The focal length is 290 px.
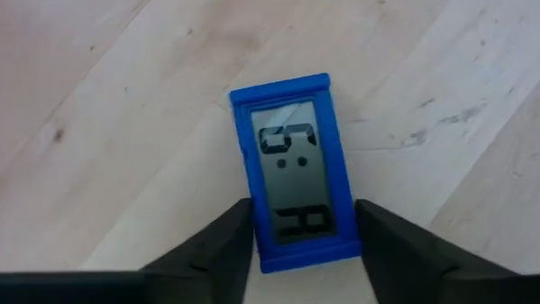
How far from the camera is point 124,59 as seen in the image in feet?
0.355

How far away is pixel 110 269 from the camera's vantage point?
10.8 cm

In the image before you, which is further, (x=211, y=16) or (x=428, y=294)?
(x=211, y=16)

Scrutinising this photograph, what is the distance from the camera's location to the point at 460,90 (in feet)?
0.337

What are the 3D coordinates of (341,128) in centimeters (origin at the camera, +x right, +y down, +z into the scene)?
(2.5, -0.8, 10.4)

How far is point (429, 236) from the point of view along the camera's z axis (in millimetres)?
74

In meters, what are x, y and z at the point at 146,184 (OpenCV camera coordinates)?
(-0.045, 0.012, 0.106)

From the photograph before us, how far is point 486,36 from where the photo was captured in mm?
103

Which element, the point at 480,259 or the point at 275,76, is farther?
the point at 275,76

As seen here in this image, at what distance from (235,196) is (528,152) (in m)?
0.106

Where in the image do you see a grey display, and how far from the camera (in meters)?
[292, 164], 0.096 meters

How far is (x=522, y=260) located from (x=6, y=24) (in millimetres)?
206

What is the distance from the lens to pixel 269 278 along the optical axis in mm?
103

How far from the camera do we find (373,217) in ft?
0.289

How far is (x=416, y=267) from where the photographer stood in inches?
2.59

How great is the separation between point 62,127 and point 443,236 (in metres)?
0.143

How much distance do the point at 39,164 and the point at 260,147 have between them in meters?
0.083
